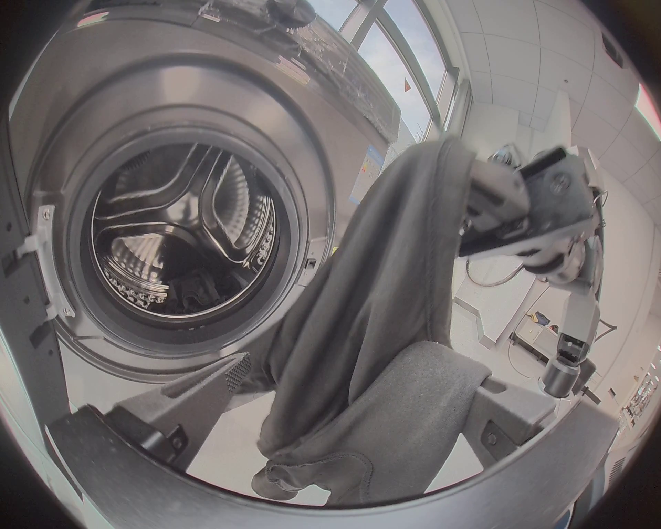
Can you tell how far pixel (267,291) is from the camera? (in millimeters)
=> Pixel (267,291) is at a depth of 320 mm.
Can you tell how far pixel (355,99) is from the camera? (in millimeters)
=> Pixel (355,99) is at a depth of 202 mm.
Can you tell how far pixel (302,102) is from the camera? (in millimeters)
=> Pixel (302,102) is at a depth of 169 mm.
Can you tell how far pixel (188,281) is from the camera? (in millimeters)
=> Pixel (188,281) is at a depth of 332 mm.
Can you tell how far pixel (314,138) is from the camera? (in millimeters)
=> Pixel (314,138) is at a depth of 210 mm.
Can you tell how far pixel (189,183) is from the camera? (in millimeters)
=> Pixel (189,183) is at a depth of 327 mm.
